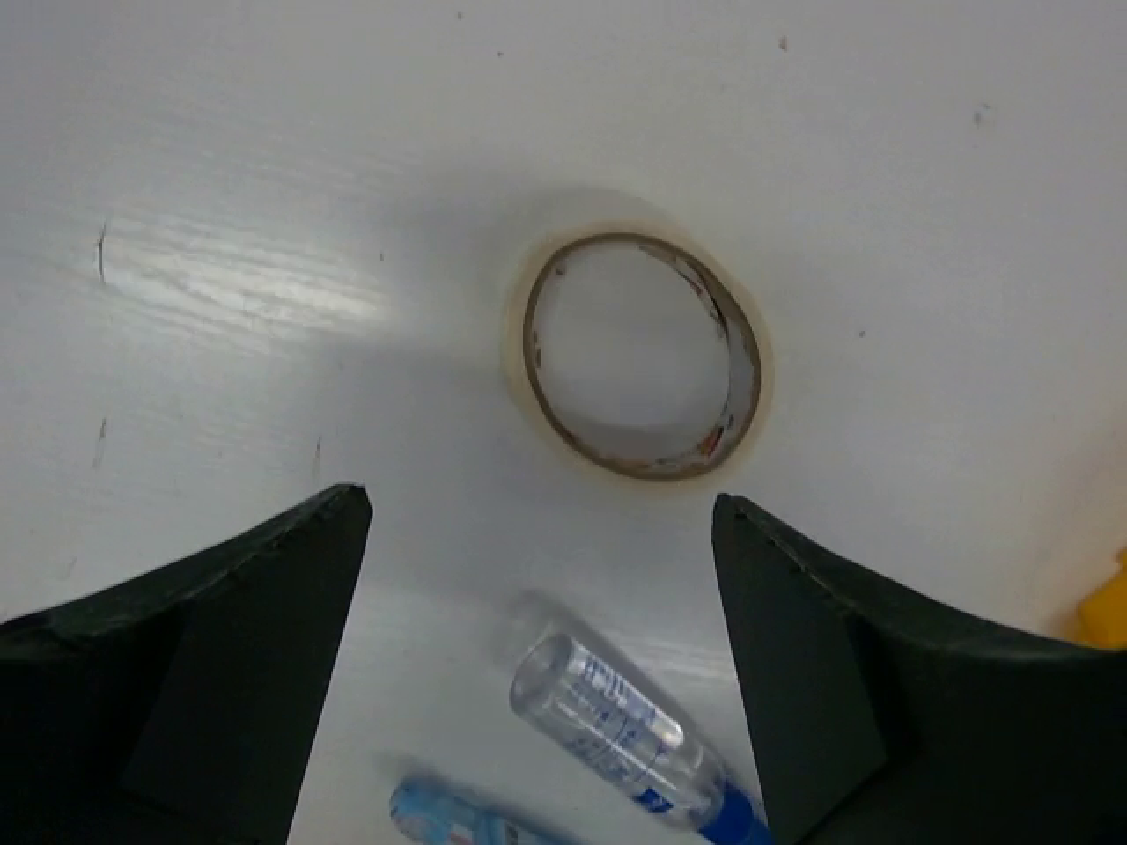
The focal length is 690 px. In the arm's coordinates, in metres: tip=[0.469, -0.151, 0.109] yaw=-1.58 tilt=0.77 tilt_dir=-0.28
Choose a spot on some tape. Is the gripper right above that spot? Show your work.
Tape: at (569, 227)
Where the gripper would land: (482, 440)
Error right in the image ≈ 0.029 m
Error up in the image ≈ 0.071 m
Image right, in the arm's axes = (cos(yaw), sin(yaw)) = (cos(-1.58), sin(-1.58)) = (-0.009, -1.000)
Image up, in the arm's axes = (-sin(yaw), cos(yaw)) = (1.000, -0.009)
Move = error right · image right + error up · image up = 0.029 · (-0.009, -1.000) + 0.071 · (1.000, -0.009) = (0.071, -0.030) m
Goal = tip + move = (0.469, -0.151) + (0.071, -0.030) = (0.540, -0.181) m
Length of the move = √(0.071² + (-0.030)²) = 0.077 m
Lined up (within 0.02 m)? 0.077 ≥ 0.02, so no
